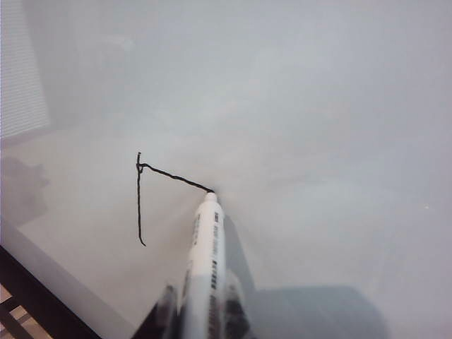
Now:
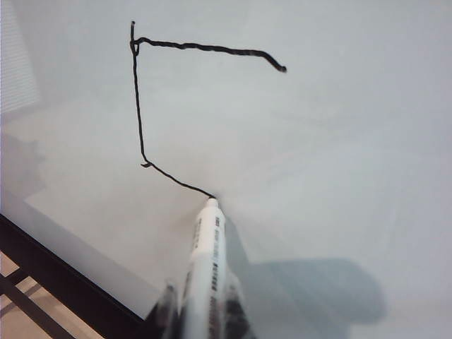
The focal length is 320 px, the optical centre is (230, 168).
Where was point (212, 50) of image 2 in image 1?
[194, 186]
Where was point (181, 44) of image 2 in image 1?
[173, 176]
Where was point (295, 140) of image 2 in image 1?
[251, 256]
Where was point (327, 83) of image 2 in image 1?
[270, 227]
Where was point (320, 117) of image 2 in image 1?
[266, 247]
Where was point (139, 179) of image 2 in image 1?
[136, 255]
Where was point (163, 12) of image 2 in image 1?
[161, 154]
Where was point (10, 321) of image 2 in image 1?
out of view
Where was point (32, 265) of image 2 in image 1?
[33, 305]
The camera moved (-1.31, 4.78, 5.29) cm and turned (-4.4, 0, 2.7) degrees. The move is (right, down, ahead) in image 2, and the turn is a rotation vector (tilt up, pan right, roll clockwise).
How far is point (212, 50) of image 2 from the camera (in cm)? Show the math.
In image 1: (194, 186)
Lens distortion: small
With the camera's turn undone = (194, 186) rotated by (4.4, 0, -2.7) degrees = (194, 163)
Parallax in y = 163 - 50 = 113 px
Pixels from centre = 163 - 168 = -5 px
Depth = (focal length * move down - pixels from centre * move ahead) / parallax = (320 * 4.78 - (-5) * 5.29) / 113 = (1529.6 - (-26.45)) / 113 = 1556.05 / 113 = 13.8 cm
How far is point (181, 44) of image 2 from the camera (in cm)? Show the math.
In image 1: (173, 176)
Lens distortion: small
With the camera's turn undone = (173, 176) rotated by (4.4, 0, -2.7) degrees = (173, 154)
Parallax in y = 154 - 44 = 110 px
Pixels from centre = 154 - 168 = -14 px
Depth = (focal length * move down - pixels from centre * move ahead) / parallax = (320 * 4.78 - (-14) * 5.29) / 110 = (1529.6 - (-74.06)) / 110 = 1603.66 / 110 = 14.6 cm
